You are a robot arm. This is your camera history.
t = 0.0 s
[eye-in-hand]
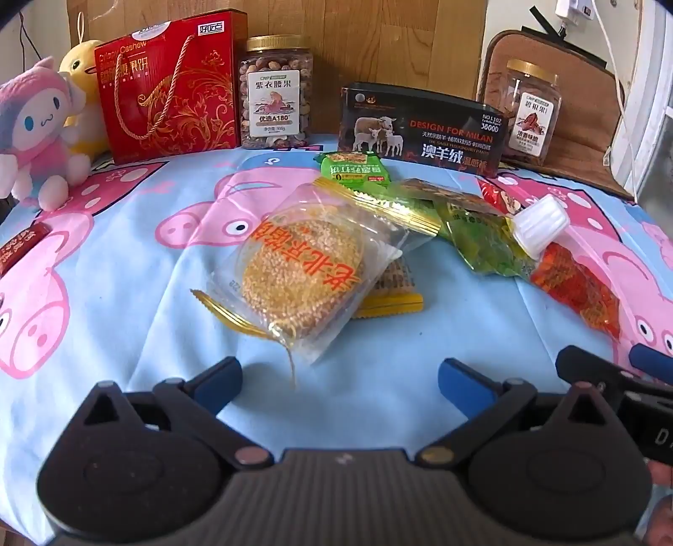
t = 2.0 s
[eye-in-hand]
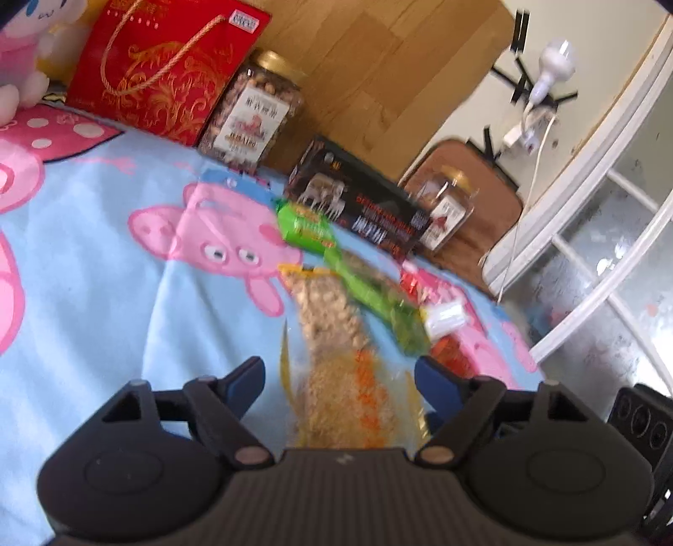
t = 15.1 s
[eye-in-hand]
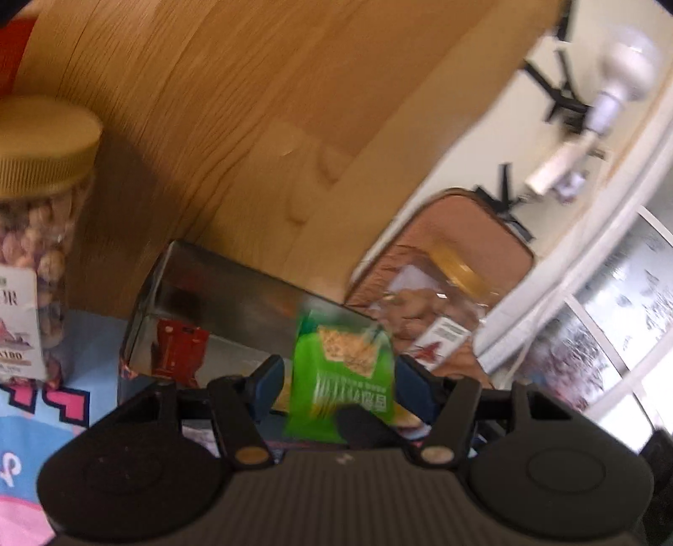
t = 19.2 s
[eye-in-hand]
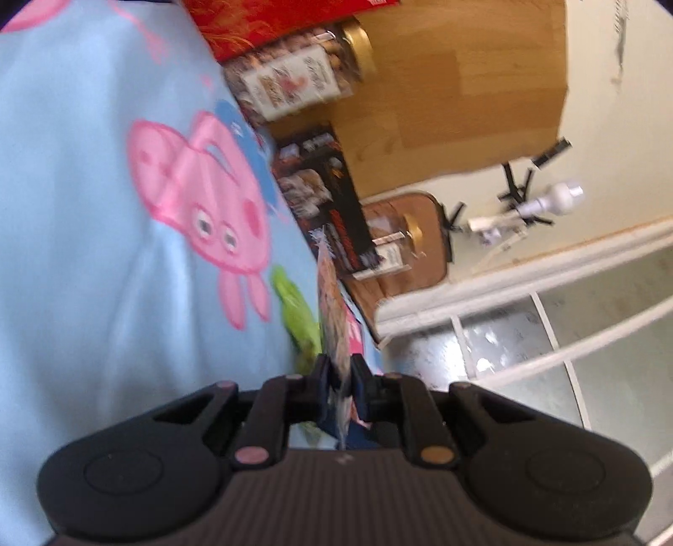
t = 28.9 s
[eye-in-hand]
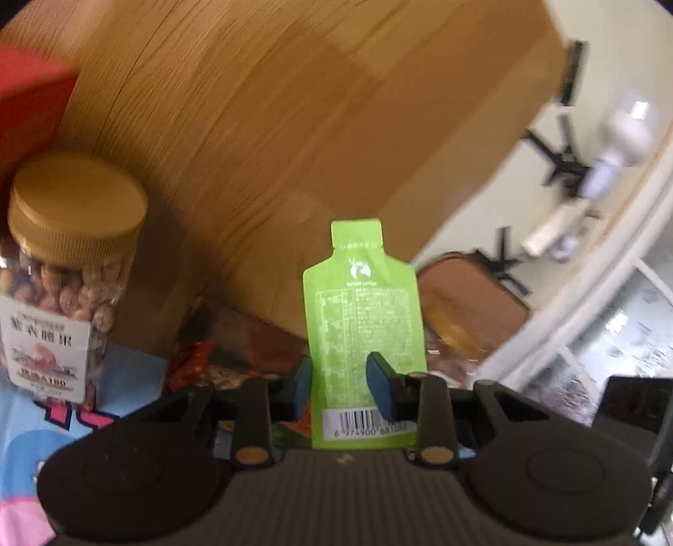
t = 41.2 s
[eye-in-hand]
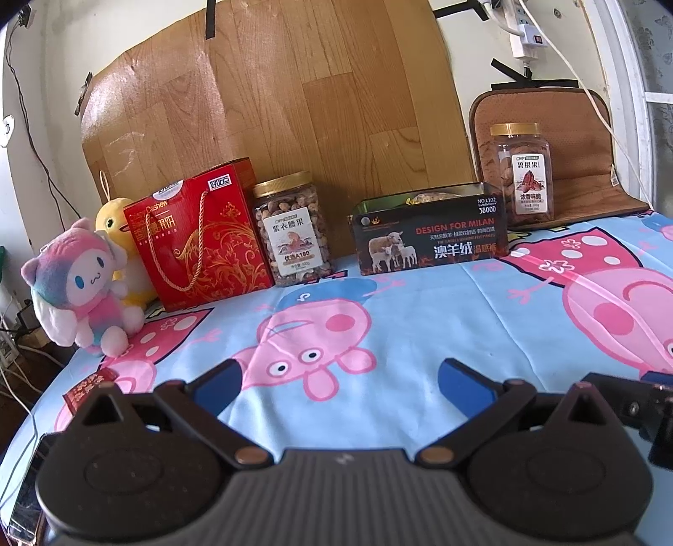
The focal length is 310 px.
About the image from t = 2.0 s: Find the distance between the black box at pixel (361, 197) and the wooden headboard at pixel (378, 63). I'd say 0.26 meters.
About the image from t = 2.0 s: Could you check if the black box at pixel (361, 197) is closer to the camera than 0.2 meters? no
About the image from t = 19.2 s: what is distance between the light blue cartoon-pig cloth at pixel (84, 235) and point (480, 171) 0.65 meters
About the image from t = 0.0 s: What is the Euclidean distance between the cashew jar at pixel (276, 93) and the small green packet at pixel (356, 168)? Roughly 0.15 meters in a straight line.
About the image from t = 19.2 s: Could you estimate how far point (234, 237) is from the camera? Close to 0.20 meters.
